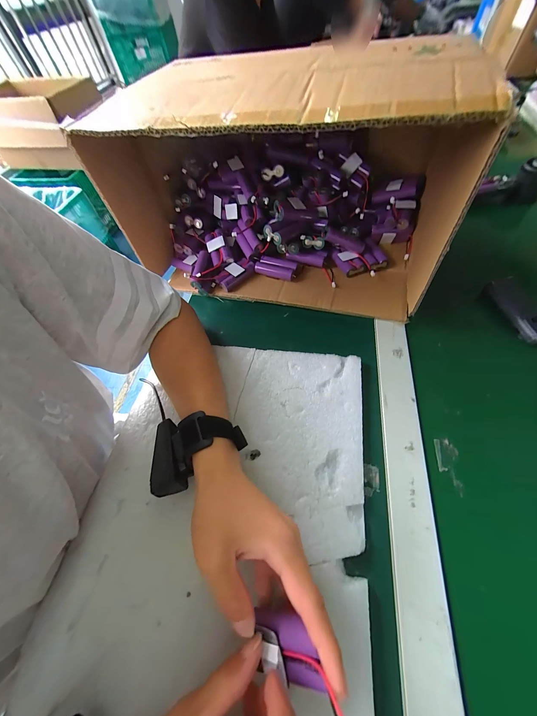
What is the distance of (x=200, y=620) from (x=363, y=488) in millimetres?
180

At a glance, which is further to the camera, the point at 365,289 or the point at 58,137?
the point at 58,137

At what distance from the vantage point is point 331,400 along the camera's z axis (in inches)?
11.33

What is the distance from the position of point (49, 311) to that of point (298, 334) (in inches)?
10.40

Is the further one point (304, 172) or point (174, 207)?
point (174, 207)

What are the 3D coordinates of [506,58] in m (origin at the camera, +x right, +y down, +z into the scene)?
(0.856, -1.071, 0.896)

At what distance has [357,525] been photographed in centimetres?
22.3

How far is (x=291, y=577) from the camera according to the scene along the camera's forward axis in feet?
0.497

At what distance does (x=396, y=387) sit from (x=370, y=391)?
32 millimetres

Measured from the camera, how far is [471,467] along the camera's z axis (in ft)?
1.634

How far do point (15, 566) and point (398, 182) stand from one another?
612 millimetres

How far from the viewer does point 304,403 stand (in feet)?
0.954

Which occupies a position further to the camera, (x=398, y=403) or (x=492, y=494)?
(x=492, y=494)

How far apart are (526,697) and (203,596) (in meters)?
0.527

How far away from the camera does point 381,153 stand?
15.06 inches

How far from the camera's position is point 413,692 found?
170 mm

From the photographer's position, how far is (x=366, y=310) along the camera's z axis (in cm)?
36.7

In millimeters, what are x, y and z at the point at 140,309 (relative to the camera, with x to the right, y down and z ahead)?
(-128, -49, 260)

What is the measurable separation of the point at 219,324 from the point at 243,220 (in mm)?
179

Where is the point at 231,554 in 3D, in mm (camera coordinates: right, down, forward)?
(-24, 133, 164)

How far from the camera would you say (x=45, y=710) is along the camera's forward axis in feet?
0.604

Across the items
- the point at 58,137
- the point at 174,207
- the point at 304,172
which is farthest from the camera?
the point at 58,137

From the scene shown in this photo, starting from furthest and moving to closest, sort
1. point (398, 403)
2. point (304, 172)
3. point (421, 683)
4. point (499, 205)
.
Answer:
point (499, 205) → point (304, 172) → point (398, 403) → point (421, 683)
